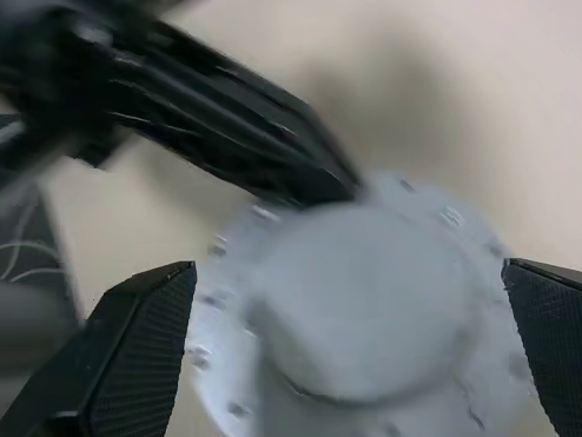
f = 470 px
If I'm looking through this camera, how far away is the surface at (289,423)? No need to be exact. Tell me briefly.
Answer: 11 cm or so.
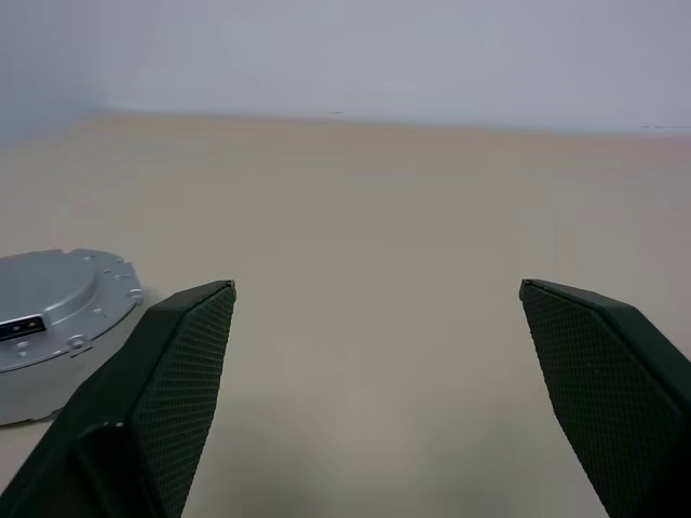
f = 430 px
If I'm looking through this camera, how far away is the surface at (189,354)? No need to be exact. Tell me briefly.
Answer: 7 cm or so.
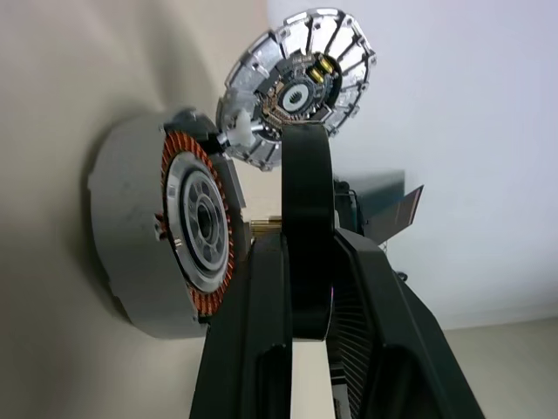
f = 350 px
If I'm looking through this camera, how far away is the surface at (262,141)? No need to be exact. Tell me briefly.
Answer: 19 cm or so.
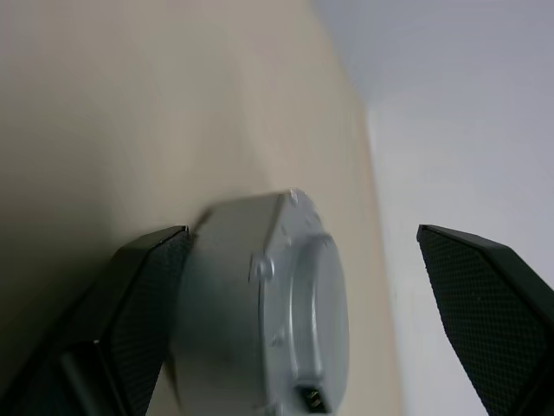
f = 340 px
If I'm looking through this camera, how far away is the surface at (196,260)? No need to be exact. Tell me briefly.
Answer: 10 cm or so.
